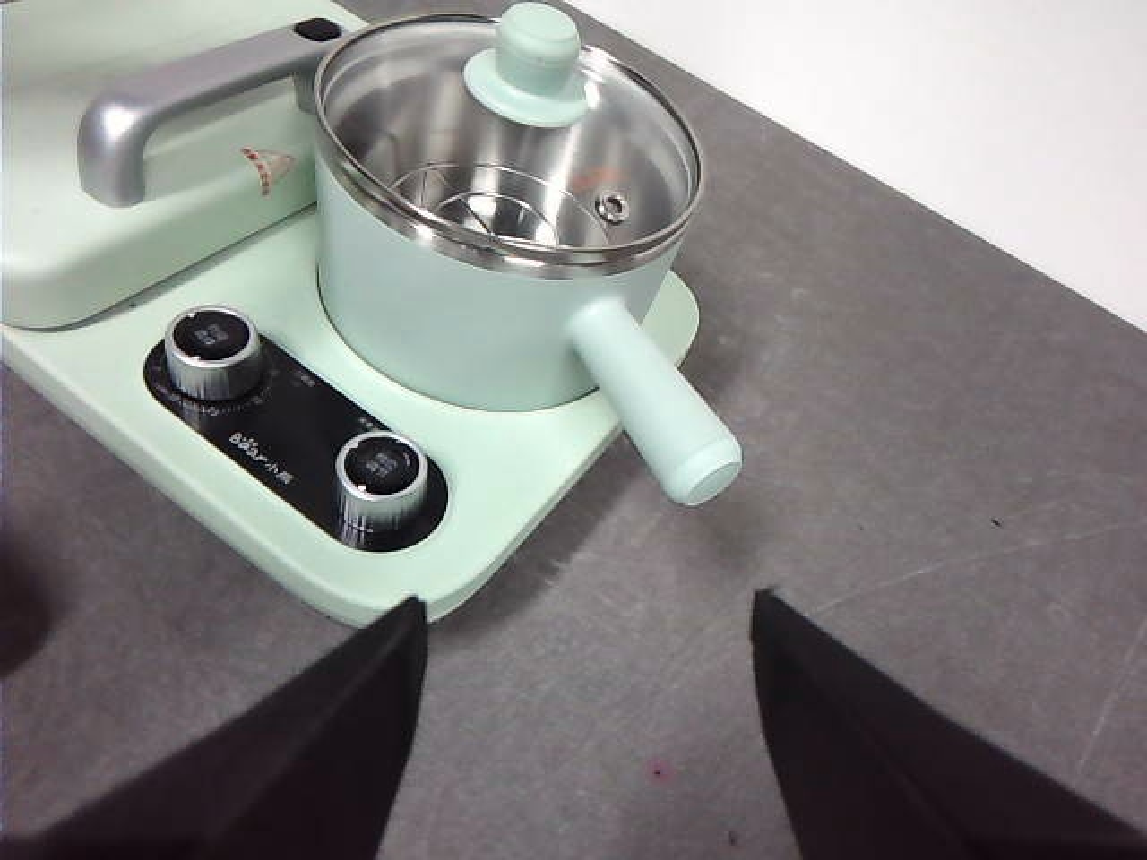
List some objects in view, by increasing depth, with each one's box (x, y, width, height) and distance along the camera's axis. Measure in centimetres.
- mint green electric cooker: [0, 0, 740, 624]; 32.3 cm
- mint green pot: [315, 4, 427, 501]; 34.3 cm

